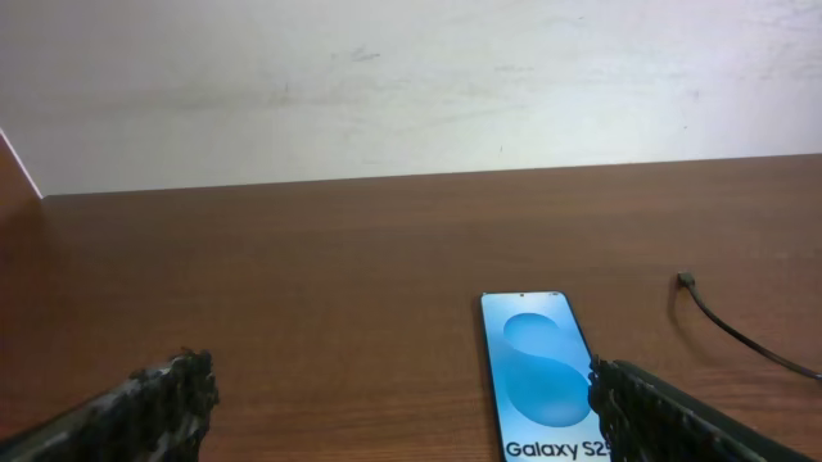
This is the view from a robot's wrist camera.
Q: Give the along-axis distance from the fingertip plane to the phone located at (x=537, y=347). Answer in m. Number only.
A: 0.175
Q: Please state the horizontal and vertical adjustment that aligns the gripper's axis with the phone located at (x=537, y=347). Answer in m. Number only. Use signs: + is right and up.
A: (0.095, -0.146)
